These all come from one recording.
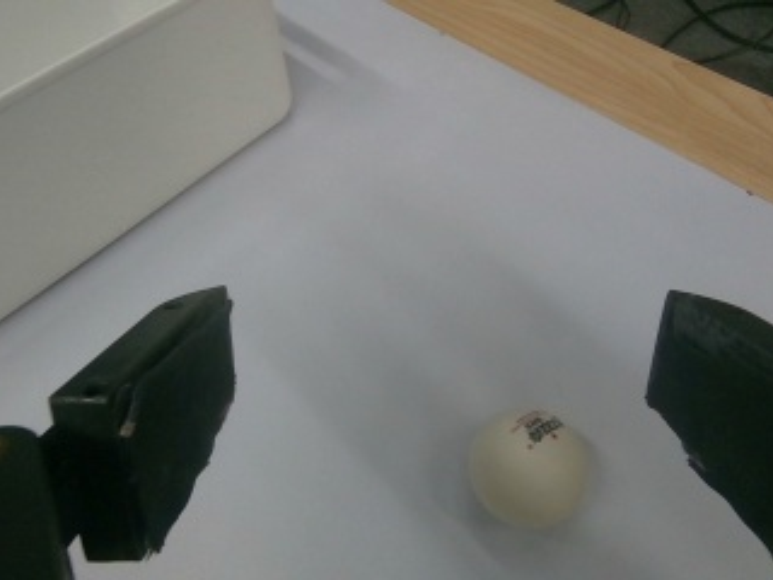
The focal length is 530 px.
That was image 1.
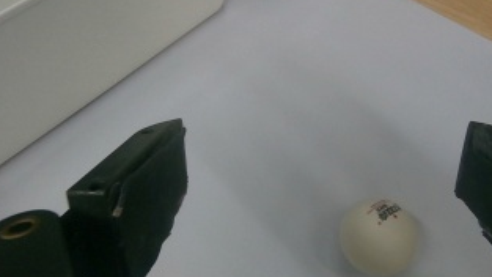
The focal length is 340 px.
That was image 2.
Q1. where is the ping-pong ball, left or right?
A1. right

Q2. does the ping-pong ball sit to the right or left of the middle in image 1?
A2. right

